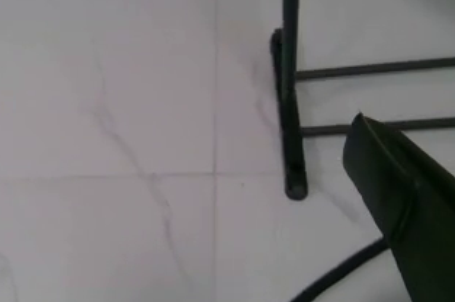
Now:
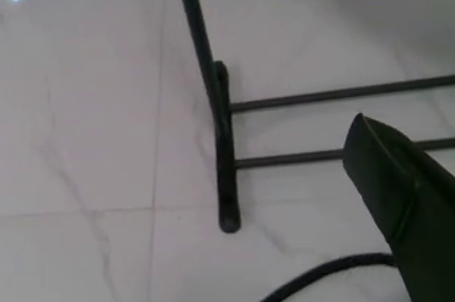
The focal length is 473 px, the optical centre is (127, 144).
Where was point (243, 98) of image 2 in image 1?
[305, 66]
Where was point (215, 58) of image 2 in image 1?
[276, 26]
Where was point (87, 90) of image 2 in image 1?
[139, 55]
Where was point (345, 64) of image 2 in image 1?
[410, 37]
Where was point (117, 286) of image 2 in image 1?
[179, 251]
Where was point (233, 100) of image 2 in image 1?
[298, 68]
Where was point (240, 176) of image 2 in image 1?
[306, 144]
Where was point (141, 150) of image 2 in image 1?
[199, 116]
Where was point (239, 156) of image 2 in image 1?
[304, 124]
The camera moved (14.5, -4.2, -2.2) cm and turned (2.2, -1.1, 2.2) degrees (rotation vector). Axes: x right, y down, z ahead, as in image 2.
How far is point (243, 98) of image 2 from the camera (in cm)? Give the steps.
Match in image 1: (305, 66)
Lens distortion: small
With the camera's turn undone = (305, 66) rotated by (-2.2, 1.1, -2.2) degrees = (312, 77)
Disparity in x = 312 - 243 = 69 px
Pixels from centre = 312 - 127 = 185 px
Depth = (focal length * move right - pixels from centre * move ahead) / disparity = (473 * 14.5 - 185 * (-2.2)) / 69 = (6858.5 - (-407)) / 69 = 7265.5 / 69 = 105.3 cm
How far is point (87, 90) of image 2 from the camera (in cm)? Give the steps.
Match in image 1: (139, 55)
Lens distortion: small
With the camera's turn undone = (139, 55) rotated by (-2.2, 1.1, -2.2) degrees = (145, 73)
Disparity in x = 145 - 87 = 58 px
Pixels from centre = 145 - 127 = 18 px
Depth = (focal length * move right - pixels from centre * move ahead) / disparity = (473 * 14.5 - 18 * (-2.2)) / 58 = (6858.5 - (-39.6)) / 58 = 6898.1 / 58 = 118.9 cm
